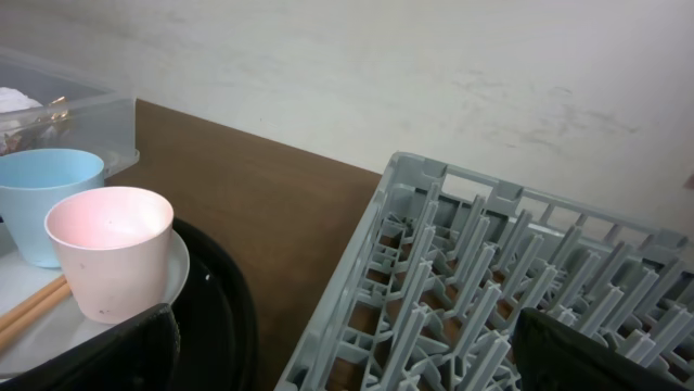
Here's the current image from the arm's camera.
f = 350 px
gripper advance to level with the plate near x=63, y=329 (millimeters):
119
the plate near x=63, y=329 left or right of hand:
left
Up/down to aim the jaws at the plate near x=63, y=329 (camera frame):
down
